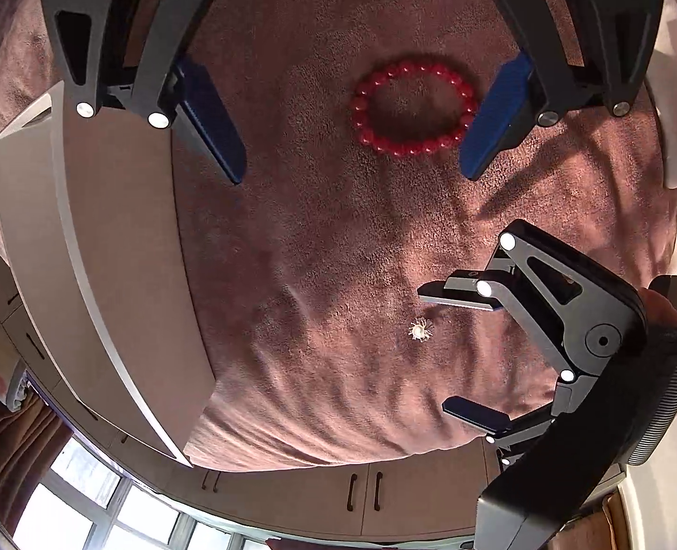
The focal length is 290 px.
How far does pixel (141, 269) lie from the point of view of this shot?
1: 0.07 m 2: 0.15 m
2: 0.15 m

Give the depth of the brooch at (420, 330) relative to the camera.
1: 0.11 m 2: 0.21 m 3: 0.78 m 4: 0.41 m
2: 0.21 m

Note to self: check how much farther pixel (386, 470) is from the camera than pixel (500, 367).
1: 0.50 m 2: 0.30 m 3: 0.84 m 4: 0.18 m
1: 0.50 m

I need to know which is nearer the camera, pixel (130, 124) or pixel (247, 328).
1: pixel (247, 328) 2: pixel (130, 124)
2: pixel (130, 124)

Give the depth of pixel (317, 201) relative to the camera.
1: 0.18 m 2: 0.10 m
1: 0.18 m

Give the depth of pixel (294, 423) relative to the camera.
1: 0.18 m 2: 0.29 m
2: 0.29 m

